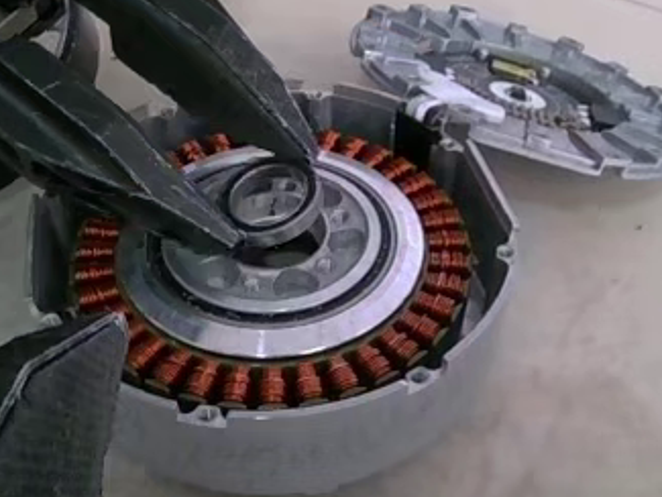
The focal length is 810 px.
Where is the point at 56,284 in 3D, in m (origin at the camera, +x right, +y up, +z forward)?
(-0.050, -0.007, 0.147)

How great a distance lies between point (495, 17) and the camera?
27.1 centimetres

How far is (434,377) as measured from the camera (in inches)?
5.12

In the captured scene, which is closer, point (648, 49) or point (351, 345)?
point (351, 345)

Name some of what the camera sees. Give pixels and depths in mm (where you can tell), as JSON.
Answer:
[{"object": "small ring", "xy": [271, 196]}, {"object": "housing", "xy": [282, 300], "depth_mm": 145}]

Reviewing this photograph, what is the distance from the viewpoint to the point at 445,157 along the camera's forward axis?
175 millimetres

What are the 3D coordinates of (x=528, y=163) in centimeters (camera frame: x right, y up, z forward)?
(5.2, 2.2, 21.6)

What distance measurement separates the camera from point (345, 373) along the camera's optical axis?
0.447 feet

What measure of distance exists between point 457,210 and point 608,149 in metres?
0.038

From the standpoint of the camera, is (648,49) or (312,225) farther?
(648,49)

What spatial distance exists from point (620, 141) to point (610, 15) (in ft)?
0.320

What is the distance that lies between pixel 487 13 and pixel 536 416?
0.160 m

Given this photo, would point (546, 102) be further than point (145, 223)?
Yes

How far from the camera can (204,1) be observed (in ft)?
0.508

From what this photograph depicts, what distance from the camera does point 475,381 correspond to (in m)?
0.146

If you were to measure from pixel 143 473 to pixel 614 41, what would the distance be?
201 mm

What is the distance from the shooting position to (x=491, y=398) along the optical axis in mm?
161

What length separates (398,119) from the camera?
0.181 meters
